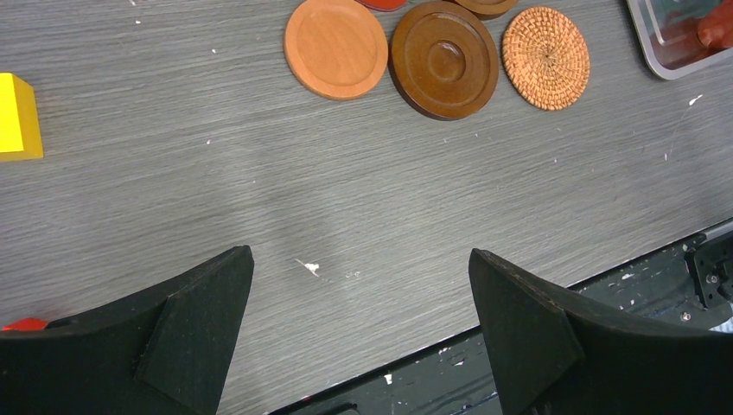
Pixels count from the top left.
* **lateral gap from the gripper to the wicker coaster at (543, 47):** 7 inches right.
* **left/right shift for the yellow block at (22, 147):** 8 inches left.
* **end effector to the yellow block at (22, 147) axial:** 4 inches.
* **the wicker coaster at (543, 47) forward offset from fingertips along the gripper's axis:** 11 inches.
